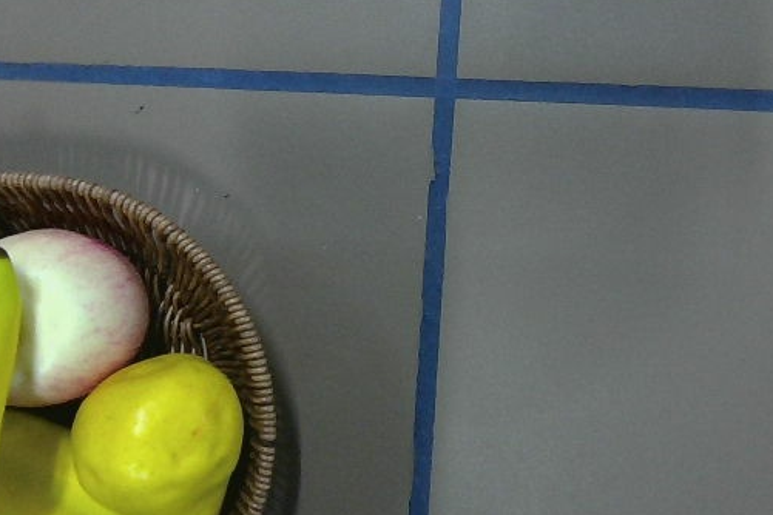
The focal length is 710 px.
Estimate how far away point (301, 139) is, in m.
0.361
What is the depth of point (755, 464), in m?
0.340
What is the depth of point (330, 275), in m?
0.360
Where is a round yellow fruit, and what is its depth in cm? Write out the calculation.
Position in the image: (156, 447)
Edges: (96, 387), (226, 489)
Span in the image = √((226 - 96)² + (489 - 387)²) = 165 px
Physical span ≈ 7.1 cm
Distance = focal length · physical span / span in the image = 710 · 7.1 / 165 = 30.6 cm
